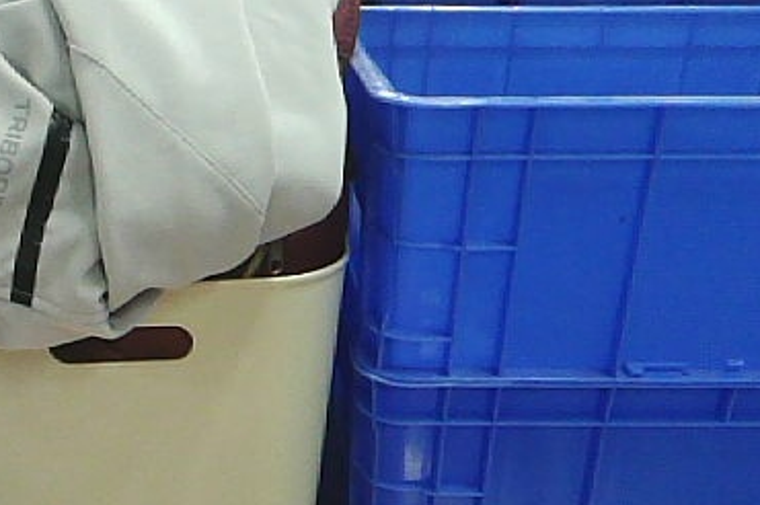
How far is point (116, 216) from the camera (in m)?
0.419
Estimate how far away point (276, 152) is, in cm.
45.6
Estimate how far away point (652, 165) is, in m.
0.528
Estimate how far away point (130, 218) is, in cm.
42.4
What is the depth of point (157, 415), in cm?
56.9
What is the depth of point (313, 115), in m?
0.477
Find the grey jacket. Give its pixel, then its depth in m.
(99, 101), 0.411 m
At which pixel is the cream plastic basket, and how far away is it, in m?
(210, 464), 0.586 m
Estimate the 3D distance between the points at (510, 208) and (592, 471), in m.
0.179
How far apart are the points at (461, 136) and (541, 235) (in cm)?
7.3
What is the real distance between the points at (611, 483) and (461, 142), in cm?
23.8
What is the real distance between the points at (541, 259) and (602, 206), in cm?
4.2
